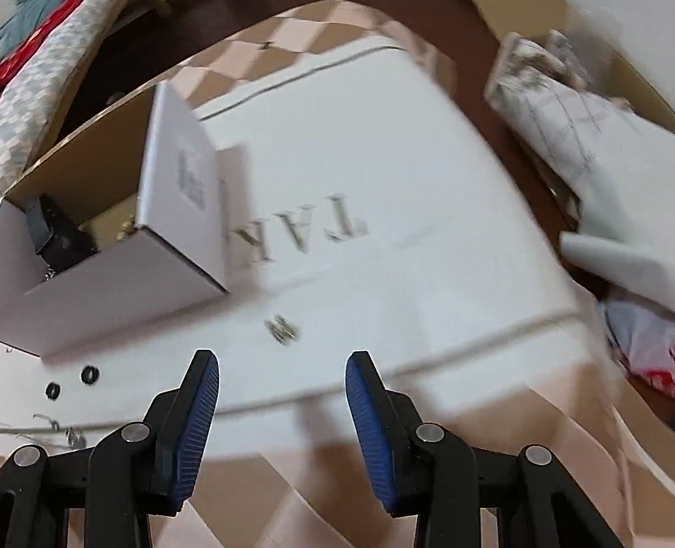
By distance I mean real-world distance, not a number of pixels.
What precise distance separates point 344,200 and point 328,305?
0.199 ft

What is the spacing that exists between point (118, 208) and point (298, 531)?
25.9 cm

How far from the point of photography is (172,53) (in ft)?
4.366

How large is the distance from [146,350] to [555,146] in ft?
1.907

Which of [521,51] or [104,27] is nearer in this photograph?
[521,51]

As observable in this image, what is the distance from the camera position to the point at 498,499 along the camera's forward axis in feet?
0.231

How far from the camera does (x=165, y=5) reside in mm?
1576

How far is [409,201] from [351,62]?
0.139 m

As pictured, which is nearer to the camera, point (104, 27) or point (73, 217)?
point (73, 217)

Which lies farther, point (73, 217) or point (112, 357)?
point (73, 217)

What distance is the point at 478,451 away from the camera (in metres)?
0.080

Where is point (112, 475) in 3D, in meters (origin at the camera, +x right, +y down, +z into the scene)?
(-0.043, 0.041, 0.057)

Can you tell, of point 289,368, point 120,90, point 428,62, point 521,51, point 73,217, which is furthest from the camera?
point 120,90

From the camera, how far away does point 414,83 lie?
0.230 metres

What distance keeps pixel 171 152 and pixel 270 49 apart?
18.9 centimetres

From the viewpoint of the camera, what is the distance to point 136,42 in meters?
1.559

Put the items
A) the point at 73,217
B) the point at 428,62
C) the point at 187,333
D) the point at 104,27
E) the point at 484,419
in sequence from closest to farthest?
1. the point at 484,419
2. the point at 187,333
3. the point at 73,217
4. the point at 428,62
5. the point at 104,27

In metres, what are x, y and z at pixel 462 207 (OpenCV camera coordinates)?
(0.065, -0.033, 0.184)

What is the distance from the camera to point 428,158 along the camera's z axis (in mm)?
201

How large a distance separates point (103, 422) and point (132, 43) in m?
2.189

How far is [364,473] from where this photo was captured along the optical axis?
0.473 feet

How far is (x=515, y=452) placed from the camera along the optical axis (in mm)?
129

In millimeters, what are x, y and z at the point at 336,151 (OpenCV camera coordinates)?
(1, -74, 220)
